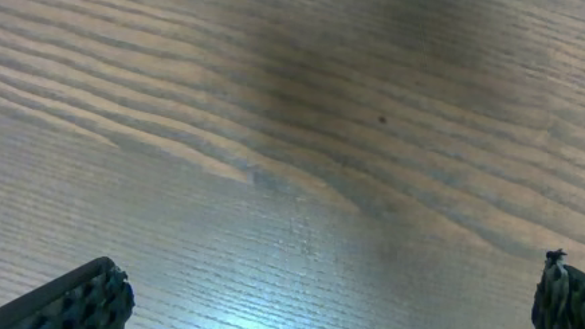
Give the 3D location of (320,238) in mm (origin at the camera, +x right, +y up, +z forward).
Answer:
(15, -39, 234)

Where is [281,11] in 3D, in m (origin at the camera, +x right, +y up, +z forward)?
(-0.006, 0.087, 0.244)

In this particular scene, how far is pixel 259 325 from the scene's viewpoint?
0.764ft

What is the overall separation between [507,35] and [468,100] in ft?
0.147

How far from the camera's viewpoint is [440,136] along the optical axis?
0.232 metres

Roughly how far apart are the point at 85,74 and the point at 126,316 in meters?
0.185

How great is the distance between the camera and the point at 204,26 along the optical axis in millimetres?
247

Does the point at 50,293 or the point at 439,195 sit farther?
the point at 439,195

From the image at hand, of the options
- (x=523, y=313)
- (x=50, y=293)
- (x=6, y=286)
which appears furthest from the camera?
(x=6, y=286)

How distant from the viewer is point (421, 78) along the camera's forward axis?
235mm

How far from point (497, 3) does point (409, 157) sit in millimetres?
104

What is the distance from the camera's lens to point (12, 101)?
25.2cm

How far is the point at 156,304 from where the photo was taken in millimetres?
238

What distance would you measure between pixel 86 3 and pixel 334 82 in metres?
0.148

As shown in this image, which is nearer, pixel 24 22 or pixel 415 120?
pixel 415 120

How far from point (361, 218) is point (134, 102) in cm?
13.9

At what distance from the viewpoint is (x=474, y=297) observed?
225mm

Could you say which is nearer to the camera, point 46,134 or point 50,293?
point 50,293

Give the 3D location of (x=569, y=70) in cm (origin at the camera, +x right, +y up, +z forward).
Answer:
(15.7, 5.3, 22.9)

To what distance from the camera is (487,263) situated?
0.740 feet

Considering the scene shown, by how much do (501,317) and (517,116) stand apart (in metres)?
0.108

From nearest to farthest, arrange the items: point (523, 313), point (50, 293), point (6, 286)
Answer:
point (50, 293) → point (523, 313) → point (6, 286)

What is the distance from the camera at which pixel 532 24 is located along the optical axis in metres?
0.233
